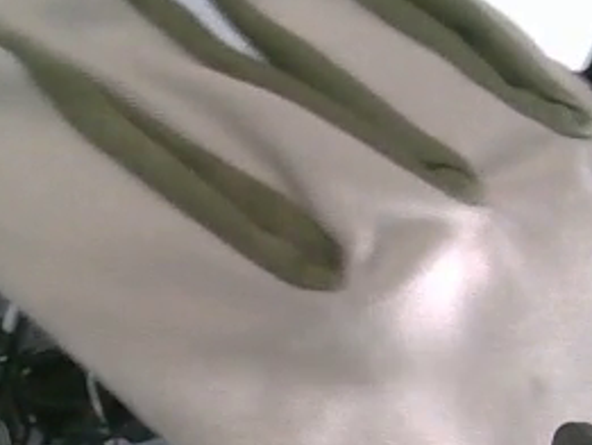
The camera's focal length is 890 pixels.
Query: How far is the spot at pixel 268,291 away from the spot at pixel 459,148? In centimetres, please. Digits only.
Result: 4.6
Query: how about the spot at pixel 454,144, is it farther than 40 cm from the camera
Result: no
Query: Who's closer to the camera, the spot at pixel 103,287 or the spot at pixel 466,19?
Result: spot at pixel 103,287
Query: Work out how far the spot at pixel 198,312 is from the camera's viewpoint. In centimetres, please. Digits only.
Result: 14.4
